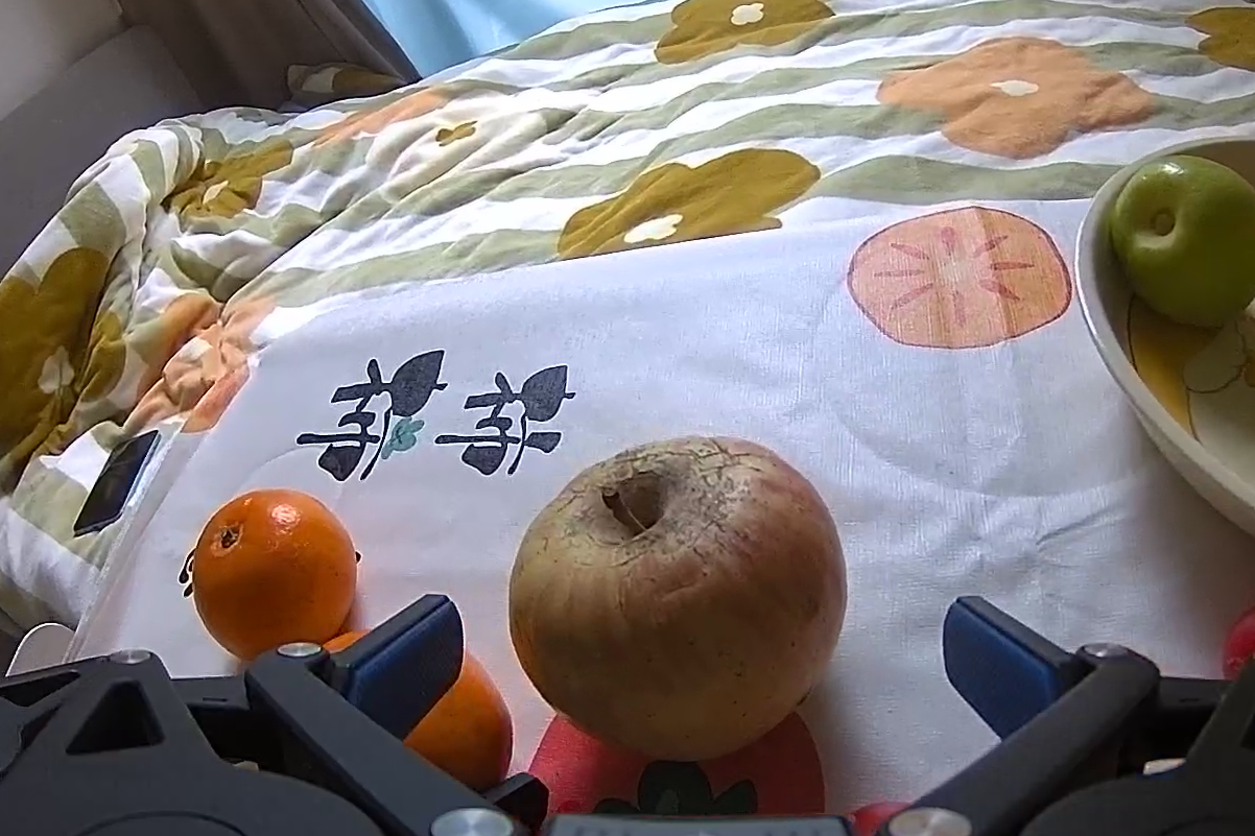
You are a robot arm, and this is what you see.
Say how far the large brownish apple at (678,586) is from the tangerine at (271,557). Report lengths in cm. 13.8 cm
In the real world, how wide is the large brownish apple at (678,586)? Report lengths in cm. 7.0 cm
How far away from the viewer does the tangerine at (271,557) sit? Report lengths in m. 0.205 m
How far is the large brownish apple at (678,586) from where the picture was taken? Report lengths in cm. 14.3 cm
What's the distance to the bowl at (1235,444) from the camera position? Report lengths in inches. 7.1 in
